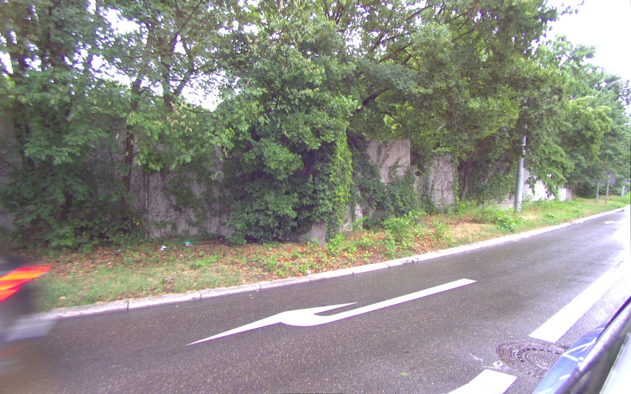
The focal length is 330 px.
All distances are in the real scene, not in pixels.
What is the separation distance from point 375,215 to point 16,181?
9.89 m

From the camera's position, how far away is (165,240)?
8.23 meters

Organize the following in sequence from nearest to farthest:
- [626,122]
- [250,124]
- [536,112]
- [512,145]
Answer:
[250,124]
[536,112]
[512,145]
[626,122]

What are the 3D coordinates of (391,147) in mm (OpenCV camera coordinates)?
(2953, -1606, 11999)

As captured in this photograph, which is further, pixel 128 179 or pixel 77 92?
pixel 128 179

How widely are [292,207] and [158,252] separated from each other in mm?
3112

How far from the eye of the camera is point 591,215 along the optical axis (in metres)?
19.3

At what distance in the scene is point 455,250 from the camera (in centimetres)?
863

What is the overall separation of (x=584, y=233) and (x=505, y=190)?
770 cm

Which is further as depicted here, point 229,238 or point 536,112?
point 536,112

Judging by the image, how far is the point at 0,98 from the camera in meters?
4.58

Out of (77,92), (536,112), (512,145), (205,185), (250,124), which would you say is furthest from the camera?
(512,145)

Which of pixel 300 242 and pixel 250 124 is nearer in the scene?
pixel 250 124

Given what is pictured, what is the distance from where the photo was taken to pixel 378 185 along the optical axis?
1158 cm

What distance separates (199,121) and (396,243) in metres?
5.10

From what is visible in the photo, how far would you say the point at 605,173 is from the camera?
2945 cm

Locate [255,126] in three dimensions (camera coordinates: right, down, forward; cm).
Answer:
(-136, -156, 798)

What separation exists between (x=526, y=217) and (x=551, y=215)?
11.3 feet

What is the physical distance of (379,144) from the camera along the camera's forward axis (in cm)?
1200

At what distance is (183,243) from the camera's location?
8041 mm

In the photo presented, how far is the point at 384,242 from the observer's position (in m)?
8.06

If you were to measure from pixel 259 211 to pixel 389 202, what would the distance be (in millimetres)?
5389

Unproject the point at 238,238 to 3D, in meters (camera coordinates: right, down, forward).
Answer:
(-1.76, 1.05, 7.89)
